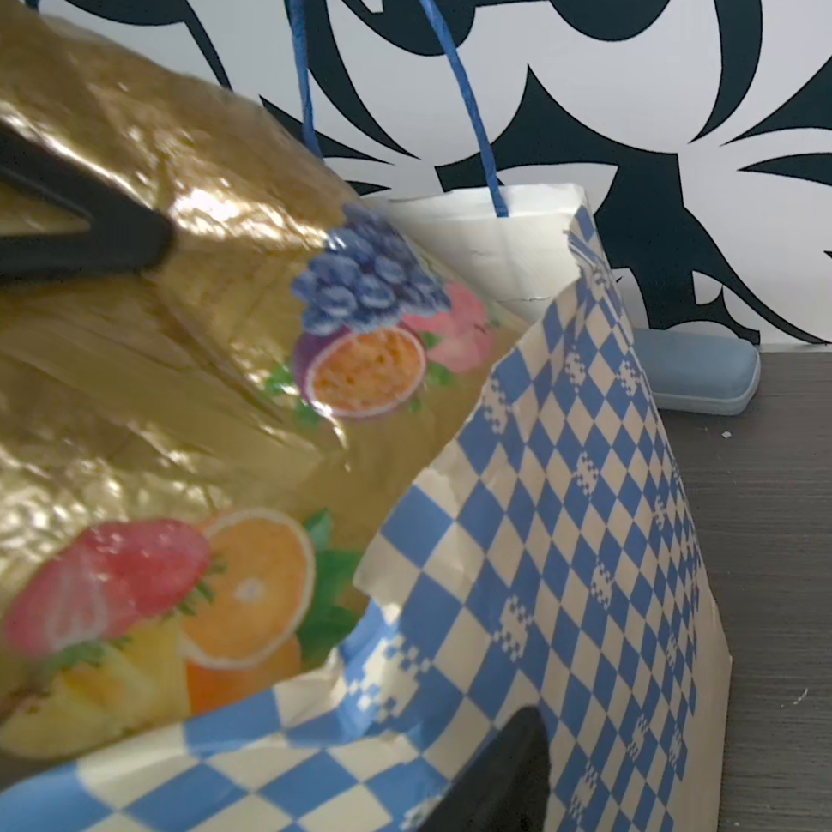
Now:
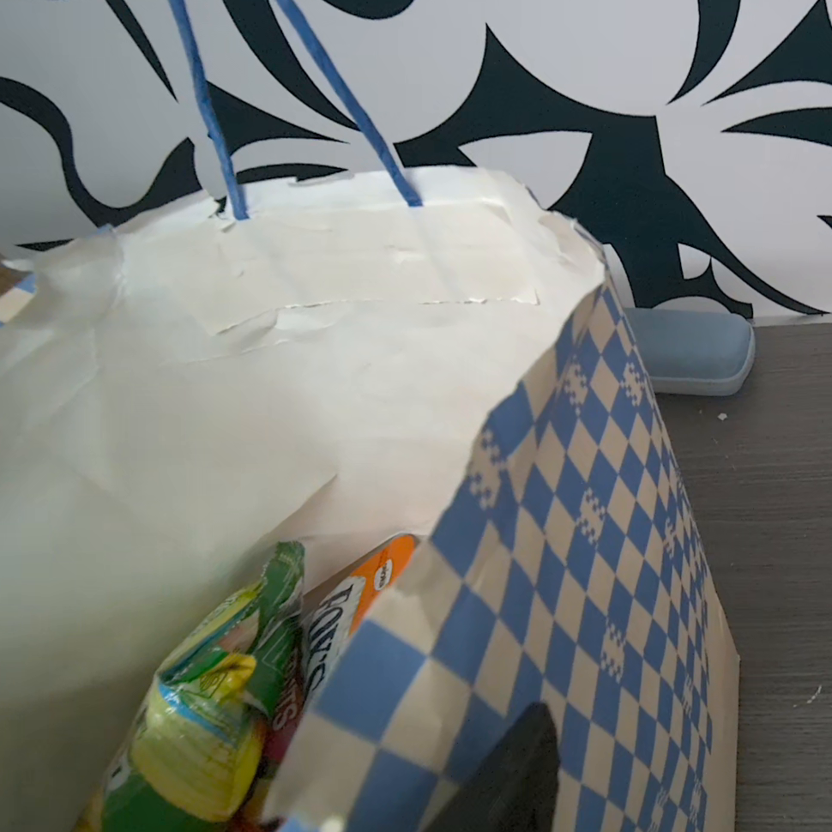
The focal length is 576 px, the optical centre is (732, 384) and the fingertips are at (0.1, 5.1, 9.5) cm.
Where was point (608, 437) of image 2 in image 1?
[603, 415]
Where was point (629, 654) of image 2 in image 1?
[616, 593]
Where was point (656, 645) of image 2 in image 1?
[642, 594]
